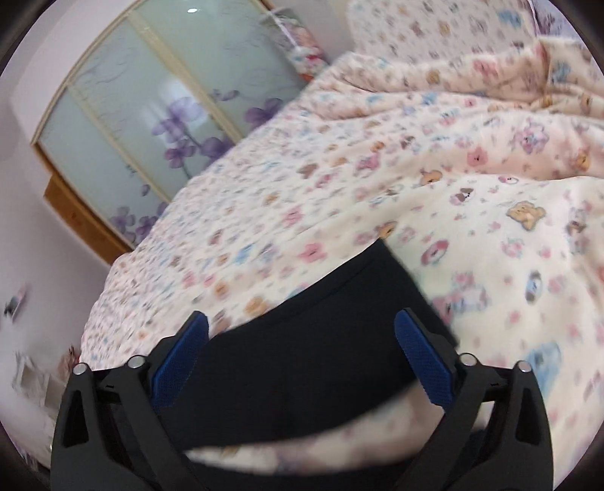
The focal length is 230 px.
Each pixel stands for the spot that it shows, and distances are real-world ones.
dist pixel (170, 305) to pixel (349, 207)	36.7 cm
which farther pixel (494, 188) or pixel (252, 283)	Pixel (252, 283)
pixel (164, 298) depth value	43.2 cm
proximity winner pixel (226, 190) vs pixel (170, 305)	Pixel (170, 305)
